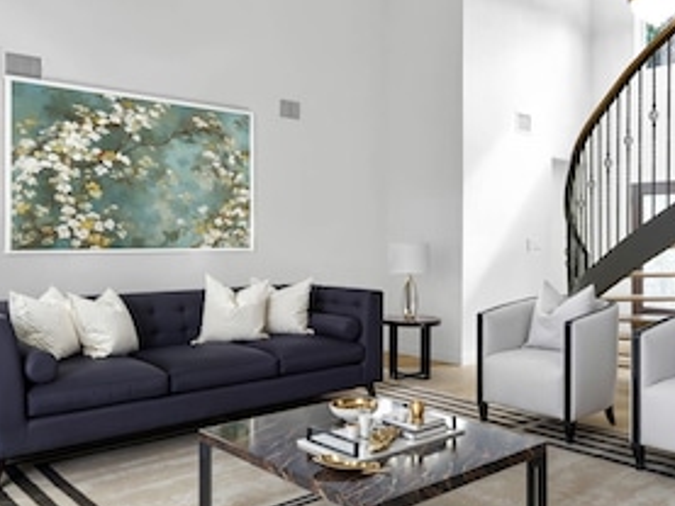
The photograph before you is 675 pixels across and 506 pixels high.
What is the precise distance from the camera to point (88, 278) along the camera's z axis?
16.6ft

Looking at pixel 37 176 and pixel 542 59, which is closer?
pixel 37 176

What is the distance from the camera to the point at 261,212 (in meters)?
5.96

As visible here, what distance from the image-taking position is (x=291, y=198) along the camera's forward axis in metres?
6.17

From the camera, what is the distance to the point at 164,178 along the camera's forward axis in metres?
5.39

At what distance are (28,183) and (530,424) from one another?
140 inches

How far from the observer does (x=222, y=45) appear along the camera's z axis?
227 inches

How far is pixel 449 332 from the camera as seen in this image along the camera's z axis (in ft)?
20.6

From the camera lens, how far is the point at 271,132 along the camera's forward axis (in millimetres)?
6028

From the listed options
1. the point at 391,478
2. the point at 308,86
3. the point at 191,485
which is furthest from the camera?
the point at 308,86

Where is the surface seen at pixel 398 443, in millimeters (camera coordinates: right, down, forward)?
(234, 705, 2632)

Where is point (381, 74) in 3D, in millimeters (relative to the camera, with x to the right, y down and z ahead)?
(450, -1753, 6896)

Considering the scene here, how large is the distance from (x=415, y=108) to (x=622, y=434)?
3653 mm

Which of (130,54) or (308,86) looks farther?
(308,86)

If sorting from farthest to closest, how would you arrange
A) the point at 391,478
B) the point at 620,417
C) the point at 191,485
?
the point at 620,417
the point at 191,485
the point at 391,478

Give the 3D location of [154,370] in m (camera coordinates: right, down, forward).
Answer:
(-0.97, 0.63, 3.96)

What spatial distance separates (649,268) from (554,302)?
387cm

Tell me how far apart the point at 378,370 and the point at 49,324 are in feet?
6.98

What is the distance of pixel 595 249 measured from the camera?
5.98 m

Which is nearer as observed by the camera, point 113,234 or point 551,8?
point 113,234

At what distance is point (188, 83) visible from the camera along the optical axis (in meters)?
5.56

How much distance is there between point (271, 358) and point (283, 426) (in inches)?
57.3

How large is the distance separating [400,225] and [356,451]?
4.40 metres
